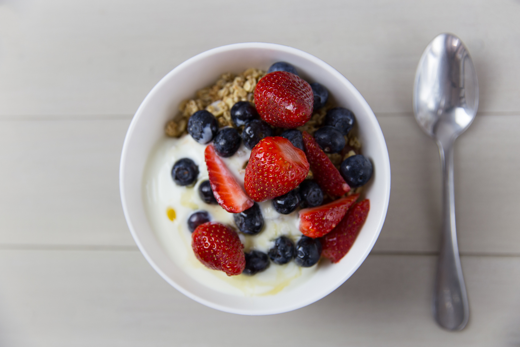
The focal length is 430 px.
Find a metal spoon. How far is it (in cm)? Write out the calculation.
Pixel: (444, 127)
Opposite edges: (444, 35), (450, 329)
Apparent size = √((450 − 444)² + (329 − 35)²) = 294 px
Actual size ≈ 17.9 cm
Distance from the camera = focal length × actual size / apparent size = 430 × 17.9 / 294 = 26.2 cm
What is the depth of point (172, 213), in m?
0.235
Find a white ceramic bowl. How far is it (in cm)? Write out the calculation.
Pixel: (155, 131)
Opposite edges: (159, 81), (352, 273)
Apparent size = √((352 − 159)² + (273 − 81)²) = 272 px
Actual size ≈ 14.0 cm
Distance from the camera = focal length × actual size / apparent size = 430 × 14.0 / 272 = 22.1 cm
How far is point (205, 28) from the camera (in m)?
0.281
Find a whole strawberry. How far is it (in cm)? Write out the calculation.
Pixel: (274, 168)
Opposite edges: (247, 194), (296, 148)
Apparent size = √((296 − 247)² + (194 − 148)²) = 67 px
Actual size ≈ 3.1 cm
Distance from the camera = focal length × actual size / apparent size = 430 × 3.1 / 67 = 19.9 cm
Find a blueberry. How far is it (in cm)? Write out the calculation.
Pixel: (202, 126)
Opposite edges: (199, 111), (206, 143)
Apparent size = √((206 − 199)² + (143 − 111)²) = 33 px
Actual size ≈ 1.7 cm
Distance from the camera = focal length × actual size / apparent size = 430 × 1.7 / 33 = 22.2 cm
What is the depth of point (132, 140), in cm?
22.1
